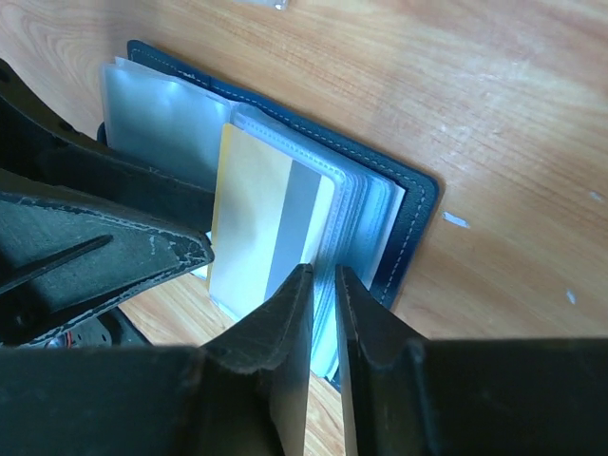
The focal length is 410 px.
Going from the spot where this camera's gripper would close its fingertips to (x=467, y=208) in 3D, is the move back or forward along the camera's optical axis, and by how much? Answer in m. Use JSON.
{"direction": "back", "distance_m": 0.030}

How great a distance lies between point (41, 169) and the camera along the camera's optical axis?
17.7 cm

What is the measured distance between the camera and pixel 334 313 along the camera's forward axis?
14.8cm

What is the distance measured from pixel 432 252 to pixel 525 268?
29mm

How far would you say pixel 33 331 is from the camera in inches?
6.27

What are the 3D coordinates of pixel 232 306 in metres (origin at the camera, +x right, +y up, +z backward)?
(-0.031, -0.034, -0.178)

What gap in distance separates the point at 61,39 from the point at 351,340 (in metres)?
0.259

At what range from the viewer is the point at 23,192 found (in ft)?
0.453

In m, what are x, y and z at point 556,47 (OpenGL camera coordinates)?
(0.060, 0.043, -0.093)

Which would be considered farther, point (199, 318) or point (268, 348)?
point (199, 318)

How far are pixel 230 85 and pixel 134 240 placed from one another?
71mm

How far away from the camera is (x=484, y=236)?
0.119 m

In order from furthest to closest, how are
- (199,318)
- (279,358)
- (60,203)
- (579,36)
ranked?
(199,318), (60,203), (579,36), (279,358)

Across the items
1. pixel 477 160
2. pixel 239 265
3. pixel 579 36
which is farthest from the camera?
pixel 239 265

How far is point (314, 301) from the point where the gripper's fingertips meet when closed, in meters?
0.012

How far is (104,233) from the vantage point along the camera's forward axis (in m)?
0.149

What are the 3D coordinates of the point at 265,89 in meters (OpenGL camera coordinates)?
(-0.014, 0.053, -0.156)

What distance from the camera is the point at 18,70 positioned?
29.9 cm

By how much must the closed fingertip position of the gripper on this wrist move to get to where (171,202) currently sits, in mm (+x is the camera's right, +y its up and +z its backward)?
(-60, 28, -30)

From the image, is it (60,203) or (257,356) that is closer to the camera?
(257,356)

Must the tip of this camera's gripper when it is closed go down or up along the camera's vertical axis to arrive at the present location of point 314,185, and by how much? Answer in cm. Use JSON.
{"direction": "up", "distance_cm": 3.1}

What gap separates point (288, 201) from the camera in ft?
0.479

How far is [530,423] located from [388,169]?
0.108m

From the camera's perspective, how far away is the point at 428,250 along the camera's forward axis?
0.132 metres

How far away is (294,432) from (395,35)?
108 millimetres

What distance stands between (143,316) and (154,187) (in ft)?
0.495
